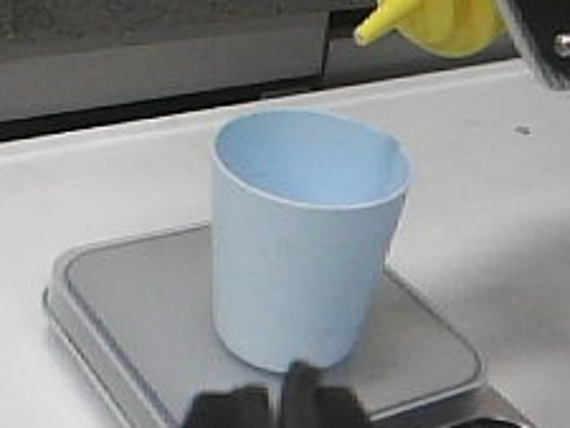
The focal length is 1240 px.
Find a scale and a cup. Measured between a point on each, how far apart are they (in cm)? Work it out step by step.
Scale: pixel (125, 302), depth ≈ 50.1 cm
Cup: pixel (310, 183), depth ≈ 48.9 cm
Difference across the image ≈ 8.8 cm
Depth difference = 50.1 - 48.9 = 1.2 cm
Total distance = √(difference across the image² + depth difference²) = √(8.8² + 1.2²) = 8.9 cm
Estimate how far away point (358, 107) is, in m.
0.779
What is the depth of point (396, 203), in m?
0.437
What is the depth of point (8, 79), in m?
0.669
